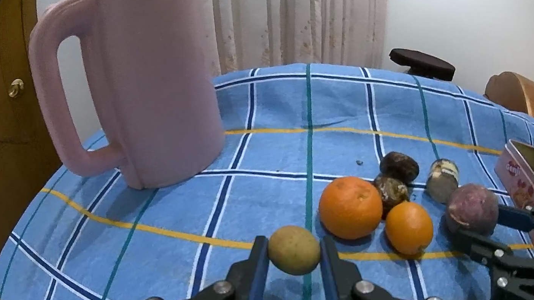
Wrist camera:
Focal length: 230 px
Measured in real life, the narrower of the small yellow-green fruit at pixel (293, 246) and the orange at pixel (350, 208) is the small yellow-green fruit.
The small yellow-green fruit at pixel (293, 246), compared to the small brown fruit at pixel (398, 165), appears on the left side in the image.
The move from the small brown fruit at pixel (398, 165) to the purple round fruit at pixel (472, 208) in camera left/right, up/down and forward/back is 2 inches to the right, 1 inch down and 2 inches back.
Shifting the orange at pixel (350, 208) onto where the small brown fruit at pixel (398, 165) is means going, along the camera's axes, 2 inches to the right, 1 inch up and 2 inches forward.
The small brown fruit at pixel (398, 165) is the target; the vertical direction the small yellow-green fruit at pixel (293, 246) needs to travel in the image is up.
